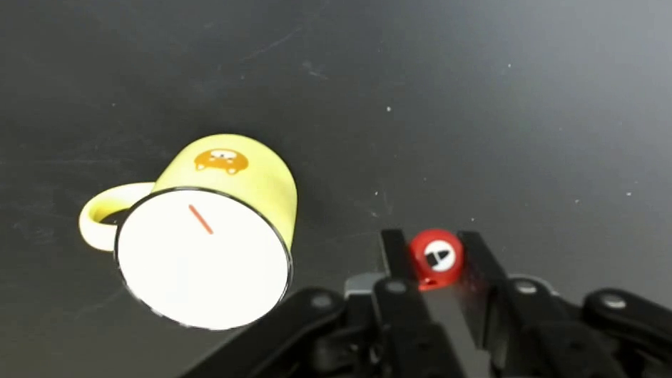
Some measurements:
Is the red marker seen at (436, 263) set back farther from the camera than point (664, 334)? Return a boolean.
True

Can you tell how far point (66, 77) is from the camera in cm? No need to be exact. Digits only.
32

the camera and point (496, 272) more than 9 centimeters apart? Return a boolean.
True

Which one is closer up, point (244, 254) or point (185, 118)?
point (244, 254)

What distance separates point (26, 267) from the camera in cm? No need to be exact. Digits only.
40

